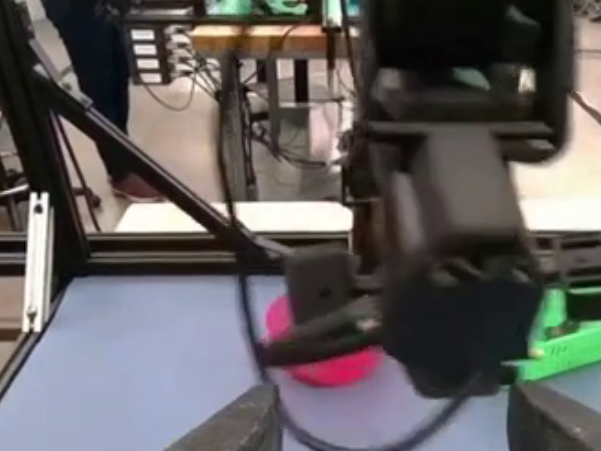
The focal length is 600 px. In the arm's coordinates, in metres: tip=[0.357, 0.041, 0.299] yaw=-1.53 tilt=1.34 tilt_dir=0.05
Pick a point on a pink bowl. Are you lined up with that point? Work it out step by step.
Pink bowl: pixel (341, 374)
Going straight down, the gripper lands: below the picture
Error right in the picture ≈ -0.011 m
Error up in the picture ≈ 0.341 m
Picture right, in the arm's axes = (cos(yaw), sin(yaw)) = (cos(-1.53), sin(-1.53)) = (0.041, -0.999)
Picture up, in the arm's axes = (-sin(yaw), cos(yaw)) = (0.999, 0.041)
Move = error right × picture right + error up × picture up = -0.011 × (0.041, -0.999) + 0.341 × (0.999, 0.041) = (0.340, 0.025) m
Goal = tip + move = (0.357, 0.041) + (0.340, 0.025) = (0.697, 0.066) m
Distance to move = √(0.340² + 0.025²) = 0.341 m
Lined up (within 0.02 m)? 0.341 ≥ 0.02, so no
